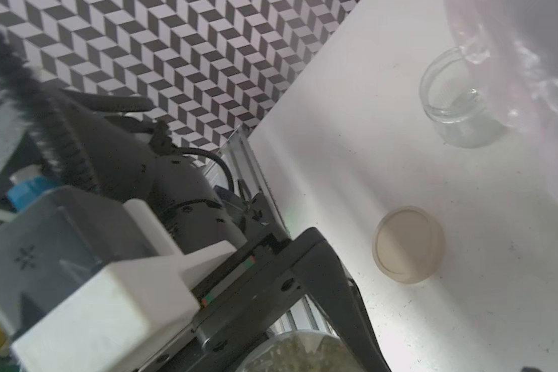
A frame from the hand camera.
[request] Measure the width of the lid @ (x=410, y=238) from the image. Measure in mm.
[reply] It measures about 77 mm.
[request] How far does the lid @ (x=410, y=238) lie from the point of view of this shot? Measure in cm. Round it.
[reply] It's roughly 37 cm from the lens.
